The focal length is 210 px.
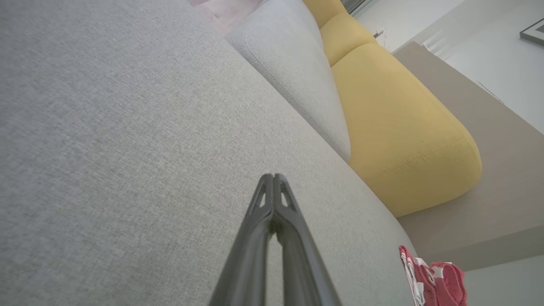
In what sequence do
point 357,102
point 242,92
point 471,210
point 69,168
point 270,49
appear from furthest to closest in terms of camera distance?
point 357,102, point 471,210, point 270,49, point 242,92, point 69,168

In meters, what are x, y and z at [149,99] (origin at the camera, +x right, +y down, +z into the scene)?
(-0.107, -0.055, 0.178)

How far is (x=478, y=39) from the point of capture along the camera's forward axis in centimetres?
142.3

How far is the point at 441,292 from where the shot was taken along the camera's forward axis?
390 mm

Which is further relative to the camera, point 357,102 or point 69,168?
point 357,102

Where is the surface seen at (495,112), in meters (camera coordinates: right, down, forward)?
(0.944, -0.209, 0.829)

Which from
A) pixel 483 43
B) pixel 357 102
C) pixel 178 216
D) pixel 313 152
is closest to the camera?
pixel 178 216

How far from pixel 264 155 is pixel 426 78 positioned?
1.45 metres

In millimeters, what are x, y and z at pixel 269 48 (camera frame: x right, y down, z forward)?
(-7, -322, 581)

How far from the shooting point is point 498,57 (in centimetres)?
123.6

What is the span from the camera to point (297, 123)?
394 millimetres

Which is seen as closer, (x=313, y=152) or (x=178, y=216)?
(x=178, y=216)

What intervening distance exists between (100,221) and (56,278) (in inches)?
1.29

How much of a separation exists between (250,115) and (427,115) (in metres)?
0.72

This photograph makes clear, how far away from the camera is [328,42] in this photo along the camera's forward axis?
1837 mm

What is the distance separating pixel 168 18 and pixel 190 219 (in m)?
0.26

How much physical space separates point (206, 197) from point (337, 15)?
2.79 metres

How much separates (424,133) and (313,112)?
14.93 inches

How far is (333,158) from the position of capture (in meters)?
0.44

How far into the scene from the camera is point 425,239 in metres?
0.75

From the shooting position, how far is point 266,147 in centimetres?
26.7

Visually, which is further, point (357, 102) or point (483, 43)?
point (483, 43)

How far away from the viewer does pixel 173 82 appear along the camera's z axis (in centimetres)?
20.7
